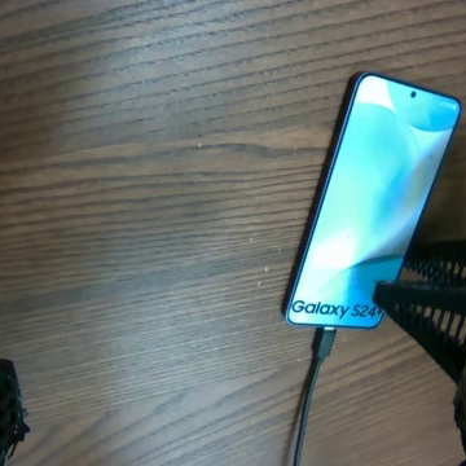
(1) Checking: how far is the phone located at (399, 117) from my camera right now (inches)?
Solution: 9.4 in
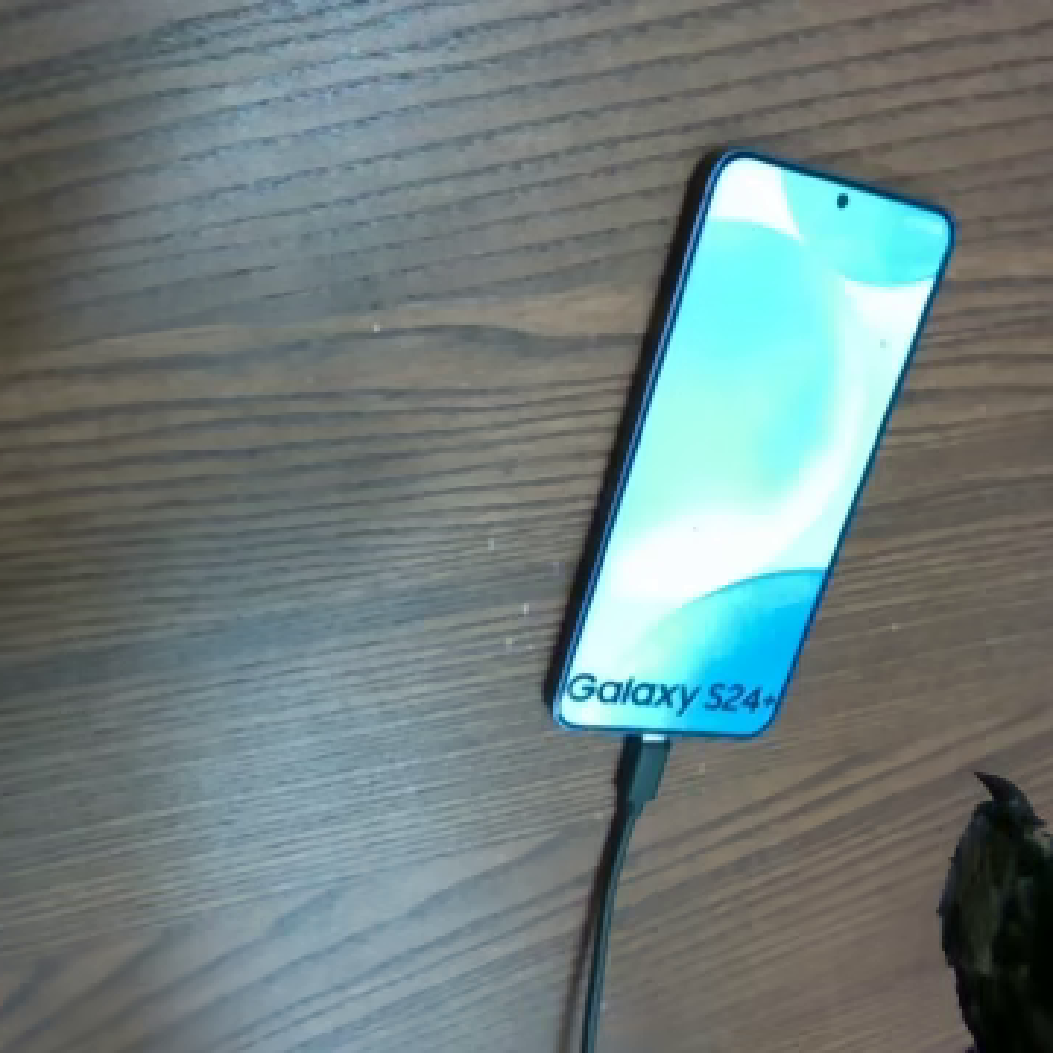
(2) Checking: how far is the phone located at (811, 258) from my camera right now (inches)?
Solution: 9.3 in
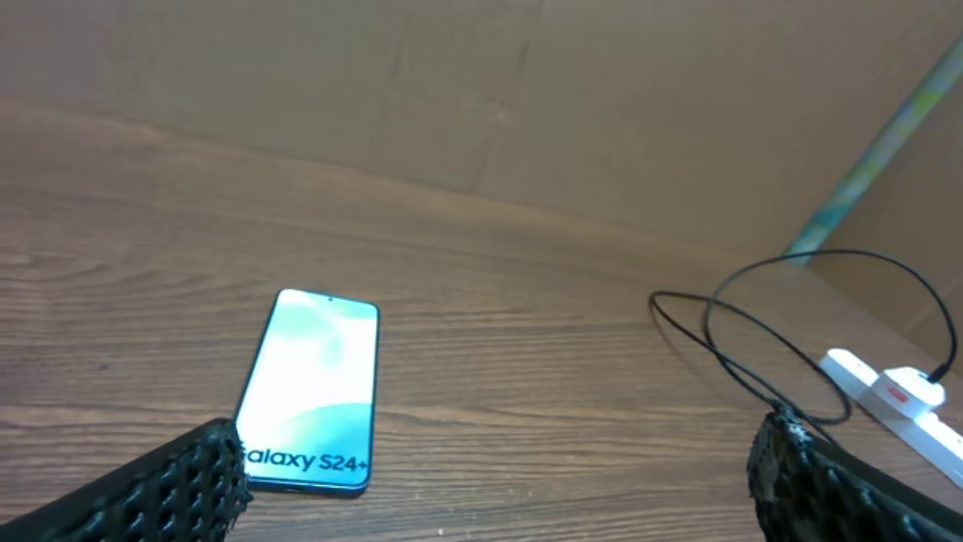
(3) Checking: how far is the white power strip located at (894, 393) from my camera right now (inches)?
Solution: 20.2 in
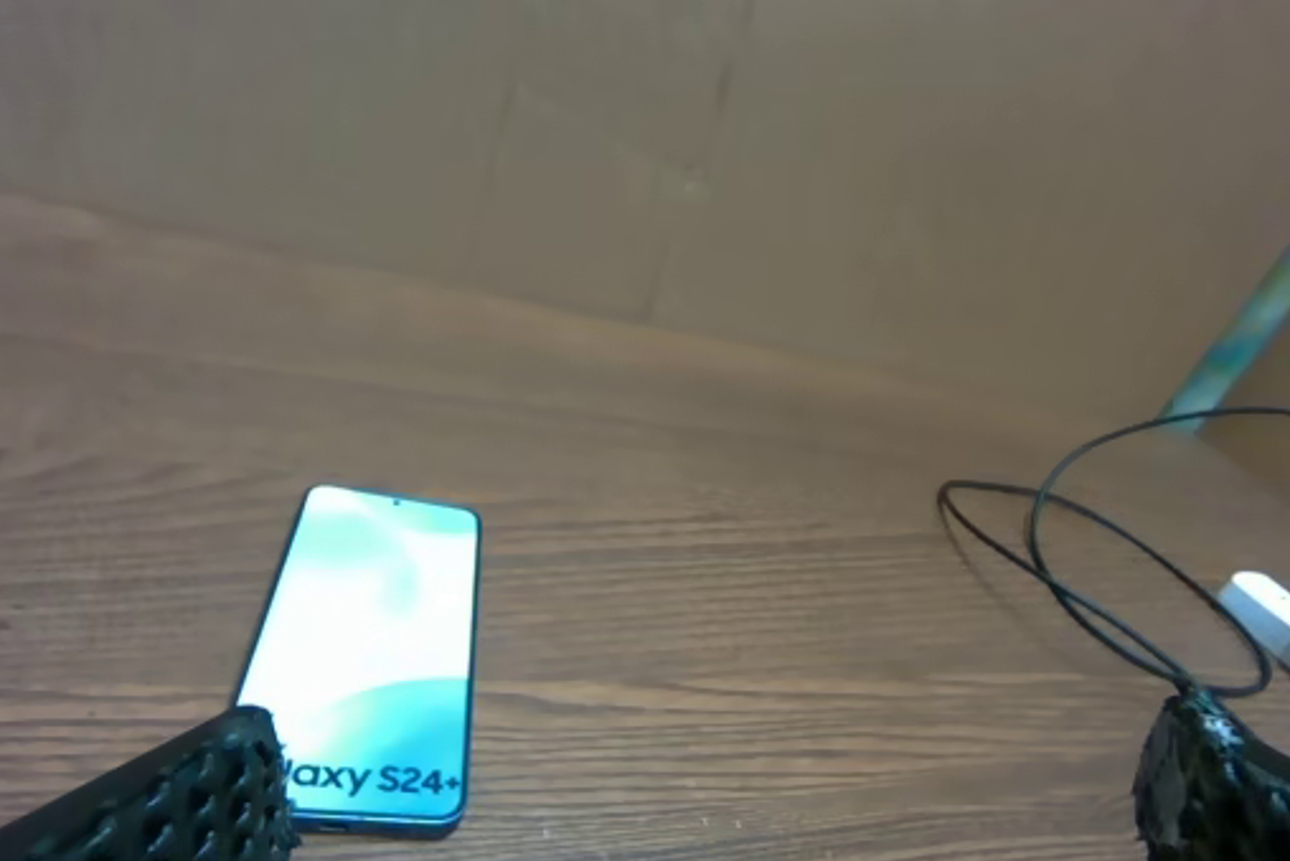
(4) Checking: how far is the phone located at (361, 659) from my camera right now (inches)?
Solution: 11.2 in
